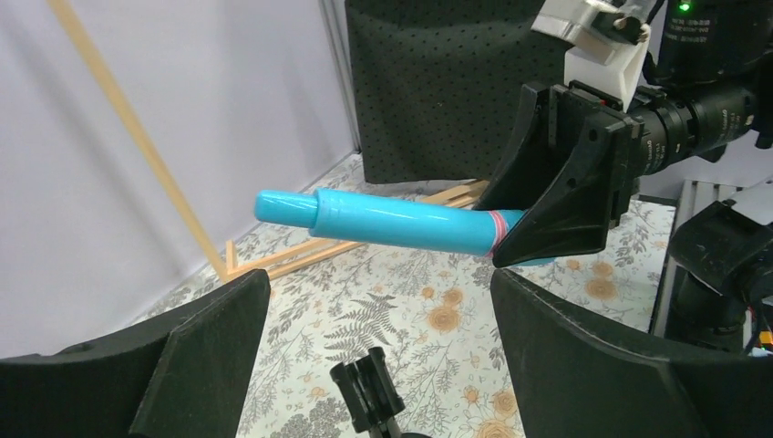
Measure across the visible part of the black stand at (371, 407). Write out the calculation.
True size ≈ 3.5 cm
Edge pixels: (352, 418), (397, 393)
Size in the image = √((397 − 352)² + (418 − 393)²) = 51 px
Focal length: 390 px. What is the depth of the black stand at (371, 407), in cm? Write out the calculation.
Depth = focal length × true size ÷ size in the image = 390 × 3.5 ÷ 51 = 26.8 cm
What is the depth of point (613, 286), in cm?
53.9
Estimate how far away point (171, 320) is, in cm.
9.1
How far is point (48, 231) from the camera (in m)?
0.561
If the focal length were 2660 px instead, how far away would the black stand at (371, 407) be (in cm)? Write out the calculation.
Depth = focal length × true size ÷ size in the image = 2660 × 3.5 ÷ 51 = 182.5 cm
